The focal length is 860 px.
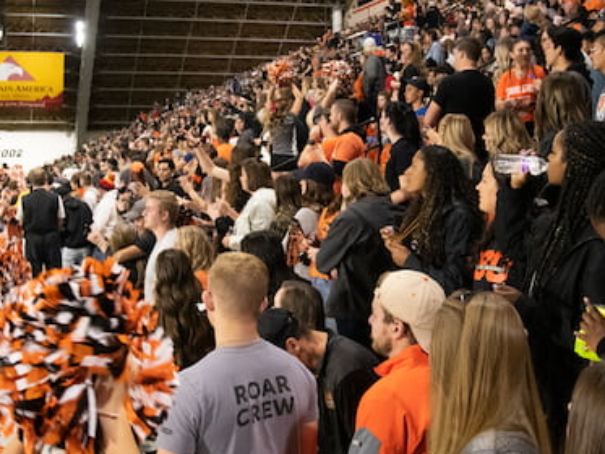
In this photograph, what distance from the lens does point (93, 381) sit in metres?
1.54

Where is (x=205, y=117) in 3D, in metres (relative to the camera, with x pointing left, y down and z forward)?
(1.99, -2.23, 17.44)

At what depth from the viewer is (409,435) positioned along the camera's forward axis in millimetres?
2380

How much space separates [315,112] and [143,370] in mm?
7054

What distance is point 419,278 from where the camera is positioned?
2.67 meters

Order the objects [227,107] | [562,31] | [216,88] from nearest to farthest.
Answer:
[562,31] < [227,107] < [216,88]

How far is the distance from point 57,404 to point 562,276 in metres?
1.97

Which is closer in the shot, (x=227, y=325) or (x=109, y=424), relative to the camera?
(x=109, y=424)

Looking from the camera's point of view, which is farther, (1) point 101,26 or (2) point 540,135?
(1) point 101,26

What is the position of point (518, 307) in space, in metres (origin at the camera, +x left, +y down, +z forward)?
(-0.69, 0.26, 2.86)

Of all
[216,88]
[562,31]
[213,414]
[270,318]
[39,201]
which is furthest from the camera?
[216,88]

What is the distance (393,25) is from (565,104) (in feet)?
59.5

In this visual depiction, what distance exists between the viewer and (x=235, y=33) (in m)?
32.8

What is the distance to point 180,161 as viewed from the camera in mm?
11476

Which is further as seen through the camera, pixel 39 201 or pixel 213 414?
pixel 39 201

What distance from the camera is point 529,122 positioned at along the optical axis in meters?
6.32

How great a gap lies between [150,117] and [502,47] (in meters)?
24.7

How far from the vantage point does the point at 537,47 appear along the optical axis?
26.1 ft

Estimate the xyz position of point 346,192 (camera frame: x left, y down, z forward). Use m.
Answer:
(-0.22, -0.18, 4.46)

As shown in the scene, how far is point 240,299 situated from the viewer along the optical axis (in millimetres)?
2679

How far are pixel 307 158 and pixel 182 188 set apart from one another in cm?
236

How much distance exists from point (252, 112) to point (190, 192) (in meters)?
5.90

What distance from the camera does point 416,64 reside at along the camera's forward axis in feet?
34.0
